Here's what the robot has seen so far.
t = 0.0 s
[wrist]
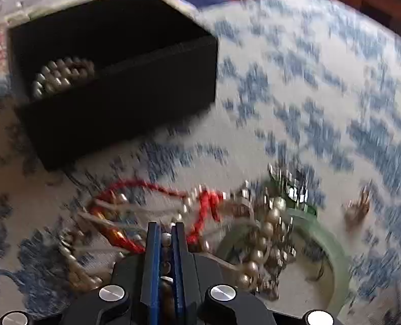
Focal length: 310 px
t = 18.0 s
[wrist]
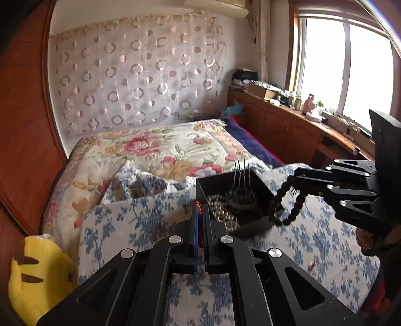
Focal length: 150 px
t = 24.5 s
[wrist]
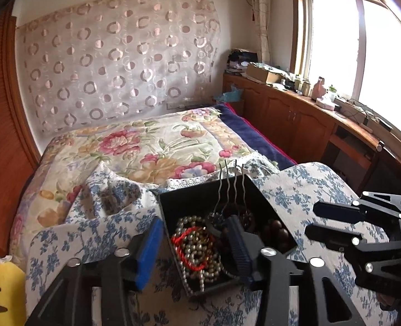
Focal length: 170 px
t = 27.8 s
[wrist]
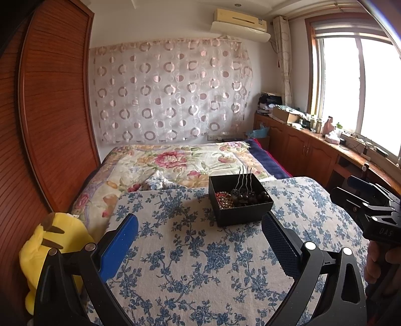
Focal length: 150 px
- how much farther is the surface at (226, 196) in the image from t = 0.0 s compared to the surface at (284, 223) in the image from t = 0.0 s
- Just about 1.2 inches.
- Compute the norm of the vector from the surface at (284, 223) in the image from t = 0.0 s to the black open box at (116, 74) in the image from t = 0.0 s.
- They're about 4.5 inches apart.
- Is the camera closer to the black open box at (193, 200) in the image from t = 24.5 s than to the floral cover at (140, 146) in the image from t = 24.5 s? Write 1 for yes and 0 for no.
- 1
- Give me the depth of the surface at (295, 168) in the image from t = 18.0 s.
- 17.0 inches, roughly.
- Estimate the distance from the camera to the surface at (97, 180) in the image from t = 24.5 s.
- About 24.6 inches.
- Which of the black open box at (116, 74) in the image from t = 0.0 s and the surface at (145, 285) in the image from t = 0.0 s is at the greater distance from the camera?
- The black open box at (116, 74) in the image from t = 0.0 s, I'd say.
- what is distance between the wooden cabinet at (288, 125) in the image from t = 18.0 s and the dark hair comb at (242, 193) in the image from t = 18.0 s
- Estimated: 53.6 inches.
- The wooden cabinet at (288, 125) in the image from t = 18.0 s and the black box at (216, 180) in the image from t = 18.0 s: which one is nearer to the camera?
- It's the black box.
